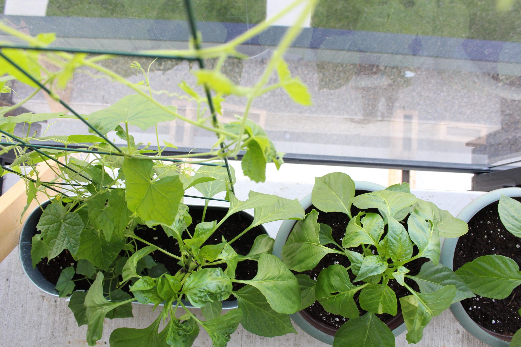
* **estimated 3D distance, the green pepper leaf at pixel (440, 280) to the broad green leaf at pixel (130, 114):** 561 mm
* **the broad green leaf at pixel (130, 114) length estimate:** 117 mm
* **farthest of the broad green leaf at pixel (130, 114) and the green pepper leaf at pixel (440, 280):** The green pepper leaf
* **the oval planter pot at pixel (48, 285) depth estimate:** 785 mm
